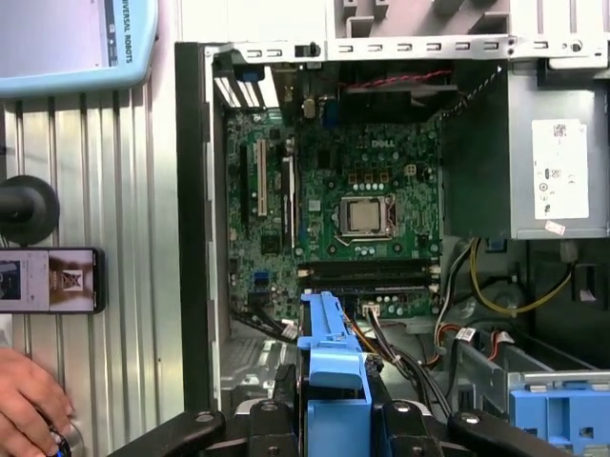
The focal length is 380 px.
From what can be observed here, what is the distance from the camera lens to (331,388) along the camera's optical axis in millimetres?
125

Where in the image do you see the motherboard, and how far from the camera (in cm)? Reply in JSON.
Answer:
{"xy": [353, 210], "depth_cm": 43.2}

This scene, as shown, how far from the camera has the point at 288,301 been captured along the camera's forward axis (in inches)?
17.16

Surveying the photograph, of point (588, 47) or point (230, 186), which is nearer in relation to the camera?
point (588, 47)

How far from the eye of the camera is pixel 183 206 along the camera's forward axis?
0.919 feet

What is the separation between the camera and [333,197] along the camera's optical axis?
0.437 metres

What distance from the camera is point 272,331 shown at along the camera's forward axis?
37.9 cm

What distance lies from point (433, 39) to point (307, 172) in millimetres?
198

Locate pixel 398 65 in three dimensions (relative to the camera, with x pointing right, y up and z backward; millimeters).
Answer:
(72, 128, -286)

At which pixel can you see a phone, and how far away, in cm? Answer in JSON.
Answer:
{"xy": [48, 280], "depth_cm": 44.4}

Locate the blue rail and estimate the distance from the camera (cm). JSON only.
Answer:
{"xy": [333, 357], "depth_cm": 12.8}

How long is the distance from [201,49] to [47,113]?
0.958ft

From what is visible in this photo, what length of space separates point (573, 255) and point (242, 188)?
34.3 cm

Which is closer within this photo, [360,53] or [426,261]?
[360,53]

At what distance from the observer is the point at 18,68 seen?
432 mm

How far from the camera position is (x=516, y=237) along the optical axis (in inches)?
11.66

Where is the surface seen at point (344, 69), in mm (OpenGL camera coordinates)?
(31, 129, -297)

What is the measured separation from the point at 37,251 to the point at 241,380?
1.039ft

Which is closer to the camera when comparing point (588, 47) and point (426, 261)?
point (588, 47)

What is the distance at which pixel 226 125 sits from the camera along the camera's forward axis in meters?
0.436
